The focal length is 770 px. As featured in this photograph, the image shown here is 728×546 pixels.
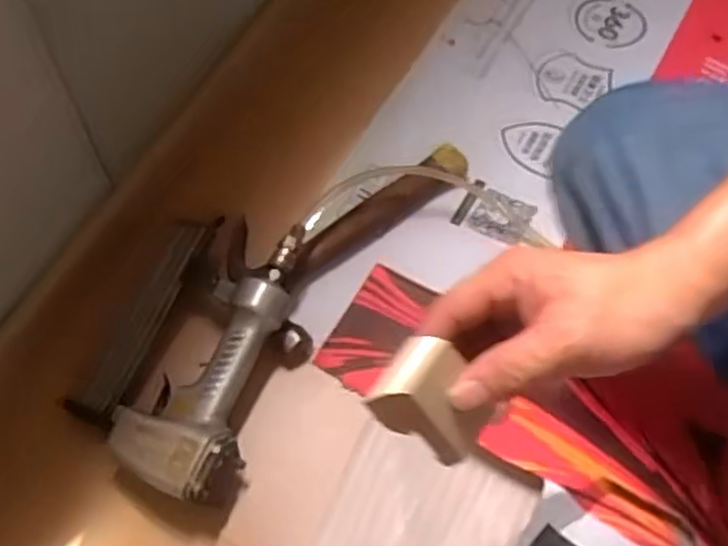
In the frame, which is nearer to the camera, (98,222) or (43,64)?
(43,64)

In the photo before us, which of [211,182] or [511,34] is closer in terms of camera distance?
[211,182]

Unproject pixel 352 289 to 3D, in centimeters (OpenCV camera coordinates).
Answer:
(-1.2, 1.7, 80.0)

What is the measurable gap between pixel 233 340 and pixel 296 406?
94 mm

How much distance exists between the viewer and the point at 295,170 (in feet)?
2.825

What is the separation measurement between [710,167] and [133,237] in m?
0.529

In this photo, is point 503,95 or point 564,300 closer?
point 564,300

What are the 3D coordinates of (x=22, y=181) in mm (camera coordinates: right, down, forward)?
(-291, -78, 652)

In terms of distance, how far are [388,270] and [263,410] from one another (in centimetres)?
19.0

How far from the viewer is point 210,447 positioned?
0.636 m

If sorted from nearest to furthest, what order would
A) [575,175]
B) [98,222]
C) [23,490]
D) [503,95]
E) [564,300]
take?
[564,300]
[575,175]
[23,490]
[98,222]
[503,95]

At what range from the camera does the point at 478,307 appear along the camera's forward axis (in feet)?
1.317

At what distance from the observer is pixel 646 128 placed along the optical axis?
0.531 m

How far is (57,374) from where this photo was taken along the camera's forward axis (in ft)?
2.309

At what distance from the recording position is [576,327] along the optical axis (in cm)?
37.5

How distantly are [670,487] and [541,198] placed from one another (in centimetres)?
32.4

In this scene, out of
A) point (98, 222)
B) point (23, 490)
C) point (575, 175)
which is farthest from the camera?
point (98, 222)

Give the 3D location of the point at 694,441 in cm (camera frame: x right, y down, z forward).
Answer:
(30.6, 15.6, 72.2)

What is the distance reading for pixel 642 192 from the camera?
529 mm

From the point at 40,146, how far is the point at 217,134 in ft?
0.672

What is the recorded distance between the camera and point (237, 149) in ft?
2.687

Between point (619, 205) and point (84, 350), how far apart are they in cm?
48.7

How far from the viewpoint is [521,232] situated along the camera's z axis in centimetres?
81.7
